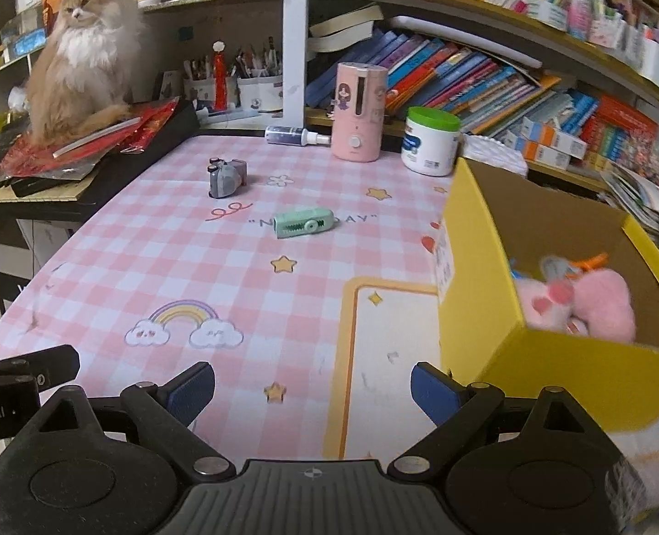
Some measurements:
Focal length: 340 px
Of the point at 331,158 and the point at 342,357, which is a longer way from the camera?
A: the point at 342,357
B: the point at 331,158
B
So which is further, the point at 562,418 or the point at 210,76?
A: the point at 210,76
B: the point at 562,418
A
Say the depth of the point at 328,70.
A: 61.0 cm
B: 106.8 cm
A
Please determine how far apart the point at 342,357 and the point at 562,418 are.
A: 5.3 cm
B: 2.7 cm
C: 20.4 cm
D: 10.4 cm
C
In the actual world, the point at 132,164 is how far from the point at 328,70?
A: 22.0 cm
B: 41.5 cm
C: 78.1 cm
B
Camera-to-point at 132,164 range?
A: 192.8 cm
B: 95.9 cm
C: 23.7 cm
D: 47.7 cm
D
Distance from camera to the point at 77,110: does it exceed 30 cm?
A: Yes
B: No
A
How far off is the point at 77,110 from the point at 331,158?
A: 50.3 cm
B: 21.5 cm
C: 32.9 cm
D: 77.0 cm
A
